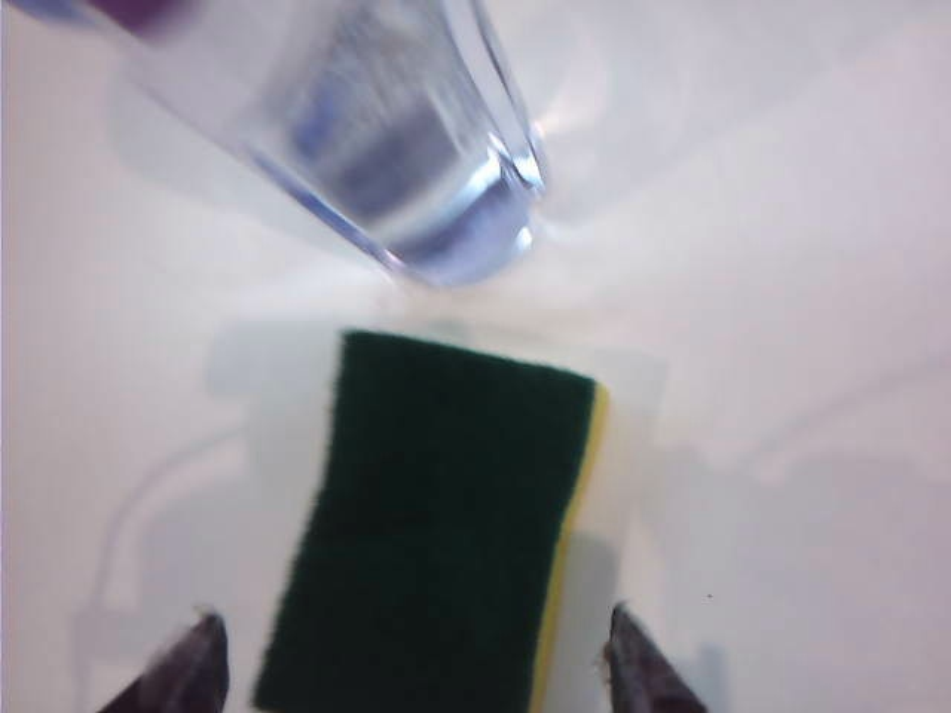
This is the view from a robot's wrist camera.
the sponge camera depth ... 17.2 centimeters
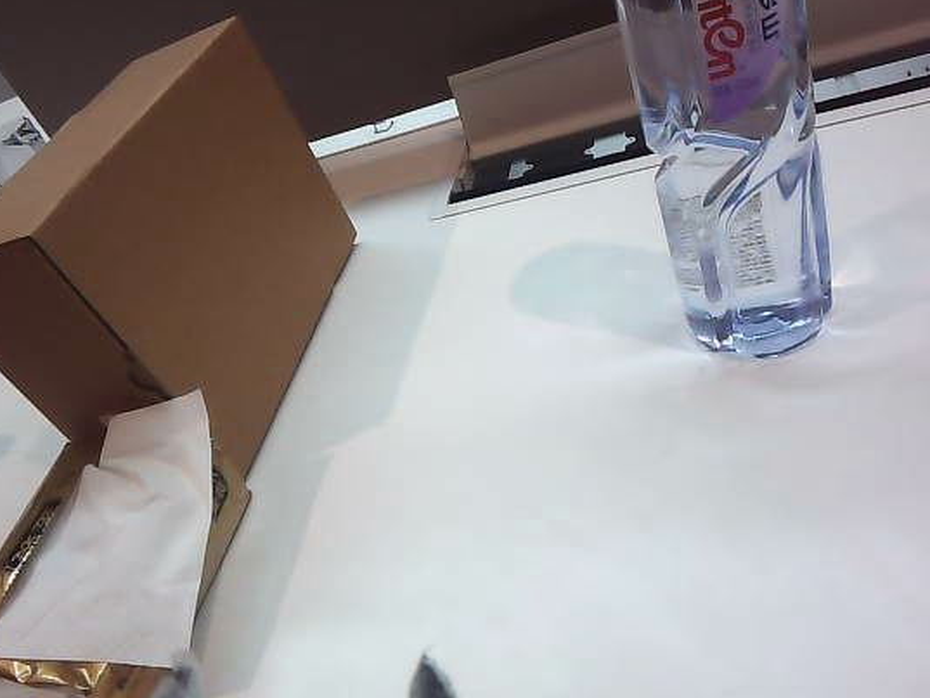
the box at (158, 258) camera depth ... 39.6 centimeters
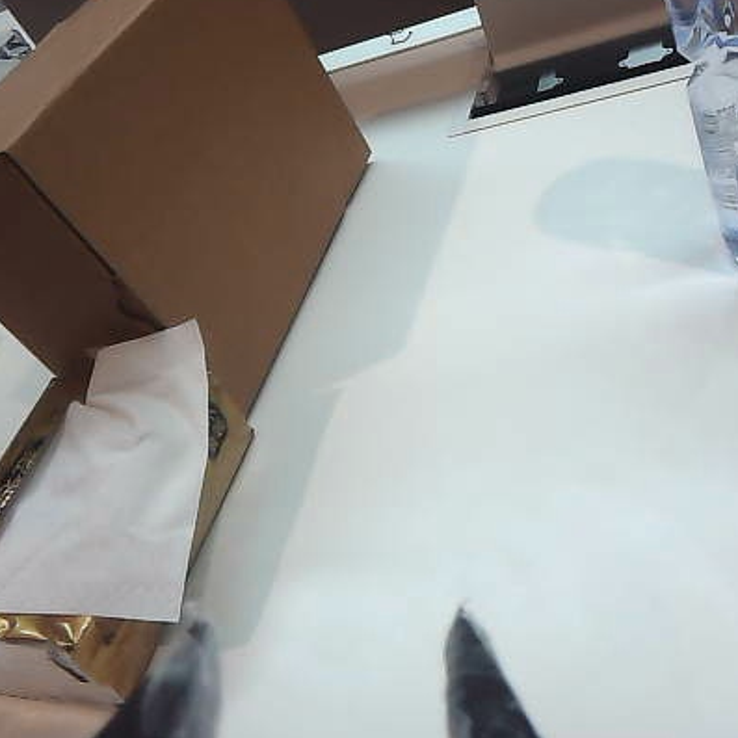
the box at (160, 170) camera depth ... 39.7 centimeters
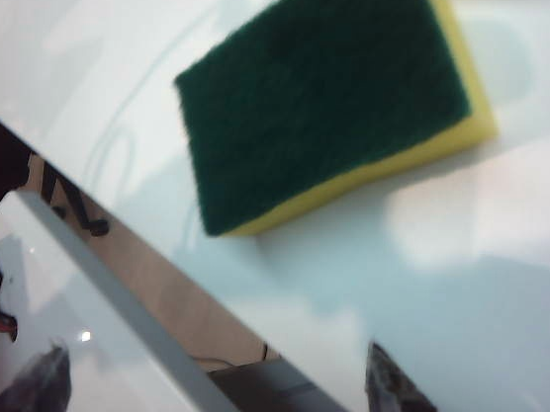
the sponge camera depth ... 13.2 centimeters
